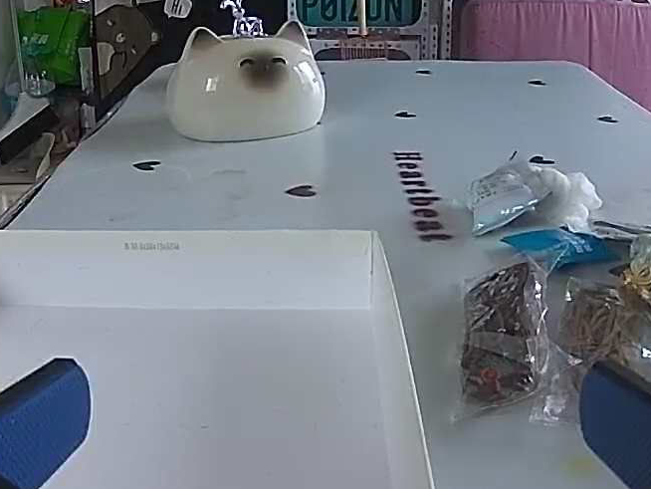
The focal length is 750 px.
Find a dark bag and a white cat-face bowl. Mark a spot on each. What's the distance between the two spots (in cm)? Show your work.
Dark bag: pixel (503, 327), depth ≈ 39.4 cm
White cat-face bowl: pixel (243, 95), depth ≈ 76.9 cm
Gap across the image ≈ 25.4 cm
Depth gap = 76.9 - 39.4 = 37.5 cm
Distance = √(gap across the image² + depth gap²) = √(25.4² + 37.5²) = 45.3 cm
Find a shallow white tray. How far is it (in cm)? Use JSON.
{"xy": [175, 254], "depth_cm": 43.3}
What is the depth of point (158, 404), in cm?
34.9
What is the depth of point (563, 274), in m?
0.491
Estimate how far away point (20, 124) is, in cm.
220.3
